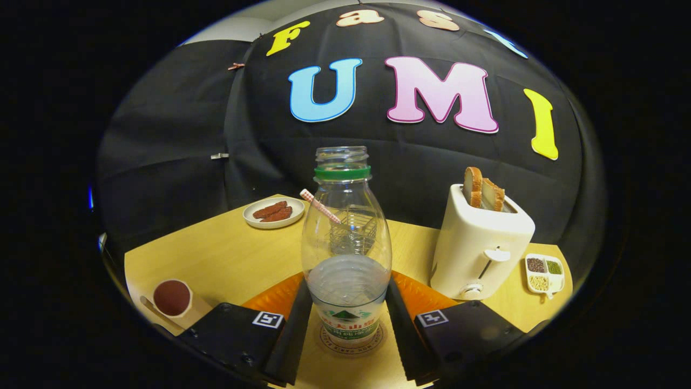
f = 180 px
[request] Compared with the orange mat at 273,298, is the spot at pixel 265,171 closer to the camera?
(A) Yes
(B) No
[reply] (B) No
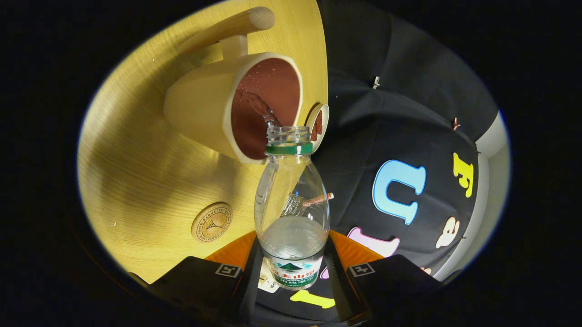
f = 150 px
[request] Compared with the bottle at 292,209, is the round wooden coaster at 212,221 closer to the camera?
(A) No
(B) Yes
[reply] (A) No
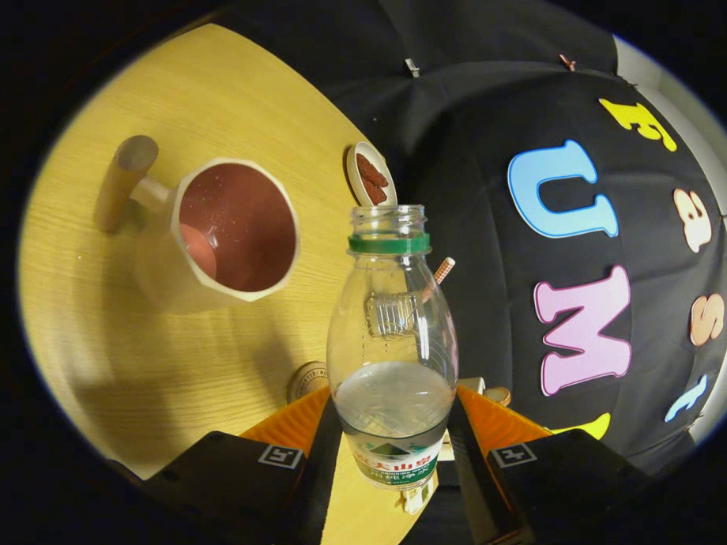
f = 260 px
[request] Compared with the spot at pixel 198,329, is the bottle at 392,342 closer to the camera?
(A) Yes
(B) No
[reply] (A) Yes
